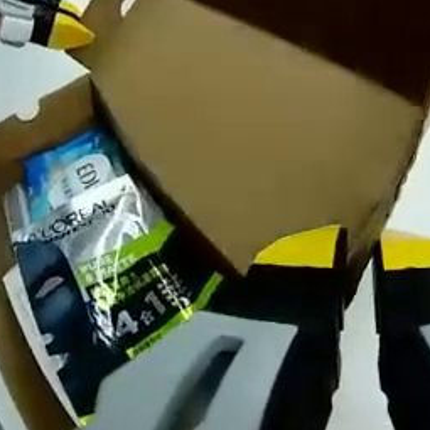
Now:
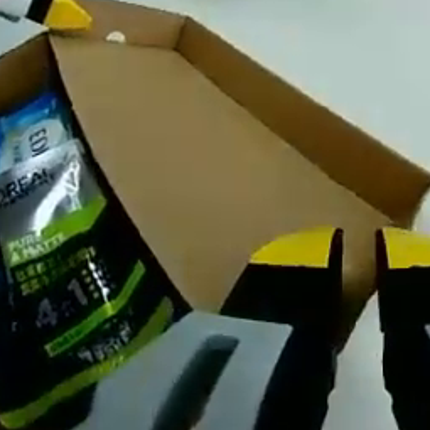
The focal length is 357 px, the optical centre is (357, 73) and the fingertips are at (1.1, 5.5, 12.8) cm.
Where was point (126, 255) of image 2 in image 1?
[201, 268]
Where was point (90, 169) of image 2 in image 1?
[150, 199]
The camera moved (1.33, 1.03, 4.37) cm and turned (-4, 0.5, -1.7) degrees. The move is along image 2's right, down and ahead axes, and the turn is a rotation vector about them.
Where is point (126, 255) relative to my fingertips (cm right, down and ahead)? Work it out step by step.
In image 1: (201, 268)
Lens distortion: too large to triangulate
Estimated depth ≈ 11.7 cm
Right of the camera ≈ -10.2 cm
Down from the camera ≈ 8.0 cm
Offset = (right, down, depth) - fingertips = (-10.2, 8.0, 11.7) - (1.1, 5.5, 12.8) = (-11.3, 2.5, -1.1) cm
Would the fingertips close on that exact spot? no
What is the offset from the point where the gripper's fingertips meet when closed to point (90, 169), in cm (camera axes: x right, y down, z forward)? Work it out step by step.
In image 1: (150, 199)
Lens distortion: too large to triangulate
Estimated depth ≈ 16.0 cm
Right of the camera ≈ -15.7 cm
Down from the camera ≈ 5.7 cm
Offset = (right, down, depth) - fingertips = (-15.7, 5.7, 16.0) - (1.1, 5.5, 12.8) = (-16.8, 0.2, 3.2) cm
Would the fingertips close on that exact spot? no
